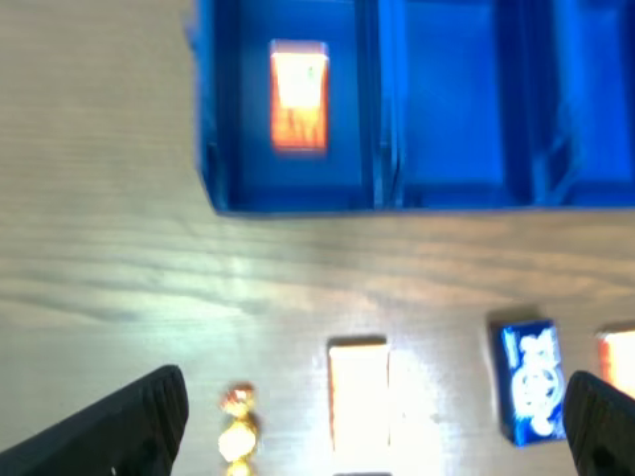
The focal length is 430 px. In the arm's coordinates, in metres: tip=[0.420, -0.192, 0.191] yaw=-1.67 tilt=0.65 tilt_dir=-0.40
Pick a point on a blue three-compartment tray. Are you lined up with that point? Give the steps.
Blue three-compartment tray: at (515, 103)
Spot straight below the gripper: (320, 333)
Error right in the picture ≈ 0.118 m
Error up in the picture ≈ 0.152 m
Picture right, in the arm's axes = (cos(yaw), sin(yaw)) = (cos(-1.67), sin(-1.67)) = (-0.099, -0.995)
Picture up, in the arm's axes = (-sin(yaw), cos(yaw)) = (0.995, -0.099)
Move = error right · picture right + error up · picture up = 0.118 · (-0.099, -0.995) + 0.152 · (0.995, -0.099) = (0.140, -0.132) m
Goal = tip + move = (0.420, -0.192) + (0.140, -0.132) = (0.560, -0.324) m
Distance to move = √(0.140² + (-0.132)²) = 0.192 m
Lined up (within 0.02 m)? 0.192 ≥ 0.02, so no
